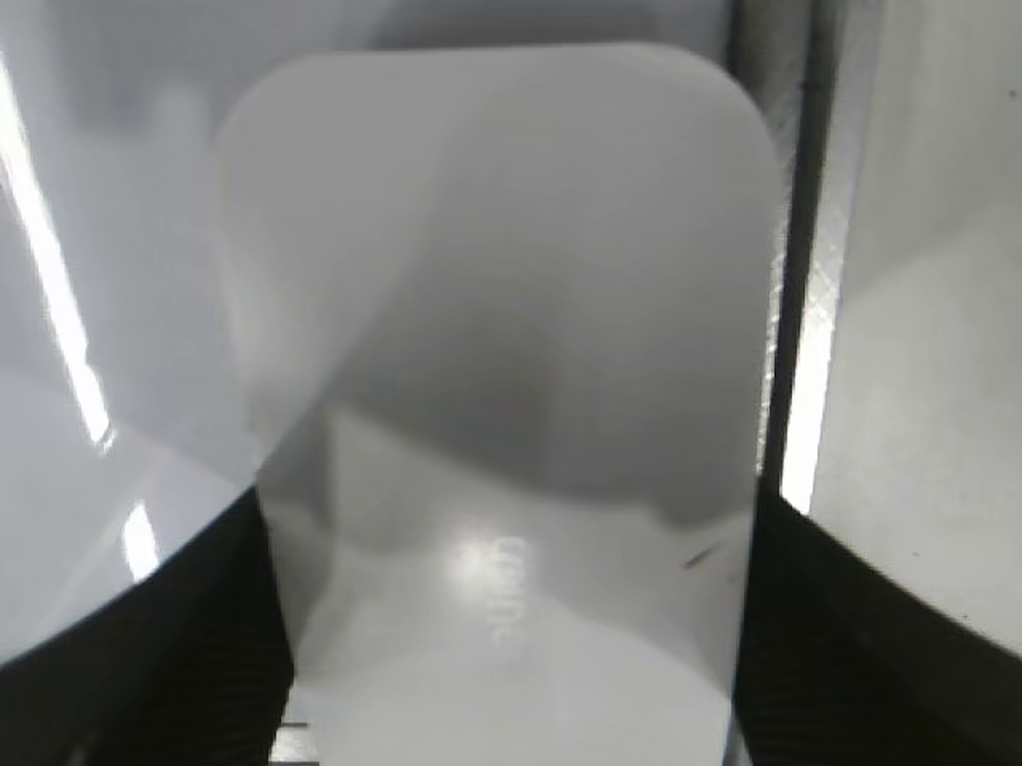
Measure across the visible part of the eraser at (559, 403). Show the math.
Actual span ~ 5.8 cm
Edge pixels: (254, 403), (759, 403)
Span in pixels = 759 - 254 = 505 px
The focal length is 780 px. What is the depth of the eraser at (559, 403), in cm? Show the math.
Distance from the camera = focal length * actual span / span in pixels = 780 * 5.8 / 505 = 9.0 cm
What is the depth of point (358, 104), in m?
0.079
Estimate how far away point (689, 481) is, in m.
0.093
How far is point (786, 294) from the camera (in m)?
0.121
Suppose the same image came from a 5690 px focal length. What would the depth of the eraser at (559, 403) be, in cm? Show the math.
Distance from the camera = focal length * actual span / span in pixels = 5690 * 5.8 / 505 = 65.4 cm
